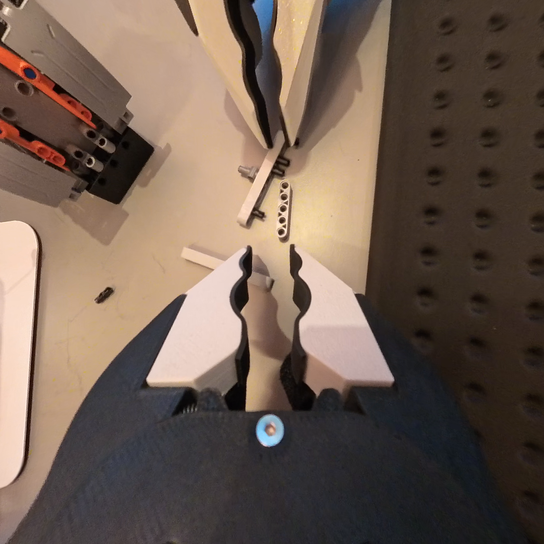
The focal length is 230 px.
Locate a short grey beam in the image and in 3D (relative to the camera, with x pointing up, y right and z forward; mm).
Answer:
[284,210], at (43, 8, 160)

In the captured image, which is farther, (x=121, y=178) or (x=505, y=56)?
(x=121, y=178)

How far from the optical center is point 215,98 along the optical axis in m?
0.180

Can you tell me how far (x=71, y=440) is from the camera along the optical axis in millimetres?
51

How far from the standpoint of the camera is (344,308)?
8.7 centimetres

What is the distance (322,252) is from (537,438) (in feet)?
0.439

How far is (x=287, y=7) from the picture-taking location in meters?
0.103

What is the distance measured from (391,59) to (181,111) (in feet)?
0.508

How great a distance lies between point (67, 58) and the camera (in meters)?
0.118

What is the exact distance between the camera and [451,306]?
0.116 meters

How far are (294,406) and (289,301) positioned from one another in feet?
0.219

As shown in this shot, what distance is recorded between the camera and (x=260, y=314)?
158 millimetres

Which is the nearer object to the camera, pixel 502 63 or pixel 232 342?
pixel 232 342

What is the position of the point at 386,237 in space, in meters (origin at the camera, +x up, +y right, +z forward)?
(0.020, 0.066, 0.131)

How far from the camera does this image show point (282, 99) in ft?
0.415

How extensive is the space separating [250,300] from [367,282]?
7.8 centimetres

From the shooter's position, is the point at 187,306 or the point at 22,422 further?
the point at 22,422

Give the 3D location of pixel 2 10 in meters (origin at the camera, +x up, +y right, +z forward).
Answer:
(0.116, -0.119, 0.101)
